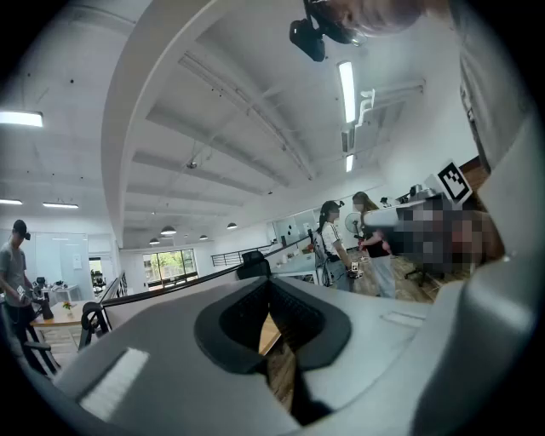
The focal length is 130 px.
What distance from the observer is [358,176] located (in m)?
4.670

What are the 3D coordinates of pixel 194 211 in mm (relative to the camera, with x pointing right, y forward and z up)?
(-3772, 5861, 270)

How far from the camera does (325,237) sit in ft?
4.936

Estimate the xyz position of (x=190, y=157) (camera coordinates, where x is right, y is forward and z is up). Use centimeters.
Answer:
(-214.1, 293.7, 160.4)

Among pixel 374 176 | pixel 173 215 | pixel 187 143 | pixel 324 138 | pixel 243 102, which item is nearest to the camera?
pixel 243 102

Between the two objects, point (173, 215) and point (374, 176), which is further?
point (173, 215)

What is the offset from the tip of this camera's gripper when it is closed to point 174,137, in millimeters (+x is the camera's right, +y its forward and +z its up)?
(-2121, 2056, 1801)

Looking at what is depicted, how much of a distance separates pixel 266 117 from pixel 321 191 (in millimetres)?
4309

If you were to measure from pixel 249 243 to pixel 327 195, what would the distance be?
442.7cm

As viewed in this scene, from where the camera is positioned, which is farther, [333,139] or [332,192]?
[332,192]

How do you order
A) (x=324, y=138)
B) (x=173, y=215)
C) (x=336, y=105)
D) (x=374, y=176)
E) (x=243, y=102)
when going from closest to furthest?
(x=243, y=102)
(x=336, y=105)
(x=324, y=138)
(x=374, y=176)
(x=173, y=215)

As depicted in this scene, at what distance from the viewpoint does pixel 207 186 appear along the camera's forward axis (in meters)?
4.597

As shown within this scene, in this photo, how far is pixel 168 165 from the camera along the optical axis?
9.299 ft

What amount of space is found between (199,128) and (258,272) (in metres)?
2.939

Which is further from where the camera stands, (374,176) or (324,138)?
(374,176)

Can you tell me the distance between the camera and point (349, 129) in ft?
6.349

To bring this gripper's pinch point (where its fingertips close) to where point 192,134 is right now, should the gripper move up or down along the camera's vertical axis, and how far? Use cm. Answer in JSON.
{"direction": "up", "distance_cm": 172.2}

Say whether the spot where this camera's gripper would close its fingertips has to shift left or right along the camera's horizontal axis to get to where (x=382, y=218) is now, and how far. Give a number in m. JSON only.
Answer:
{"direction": "right", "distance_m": 0.145}

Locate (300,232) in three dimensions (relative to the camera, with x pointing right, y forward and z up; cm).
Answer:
(150.6, 643.8, -76.7)

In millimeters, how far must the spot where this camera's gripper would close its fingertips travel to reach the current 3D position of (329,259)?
1618

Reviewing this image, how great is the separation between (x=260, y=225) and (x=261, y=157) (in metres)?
3.678

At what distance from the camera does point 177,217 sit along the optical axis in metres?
5.831

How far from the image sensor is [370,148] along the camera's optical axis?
3408 mm

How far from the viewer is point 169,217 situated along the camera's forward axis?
550.9cm

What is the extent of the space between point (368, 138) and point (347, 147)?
1369 mm

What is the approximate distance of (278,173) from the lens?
16.589 feet

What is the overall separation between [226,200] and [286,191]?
307.5 cm
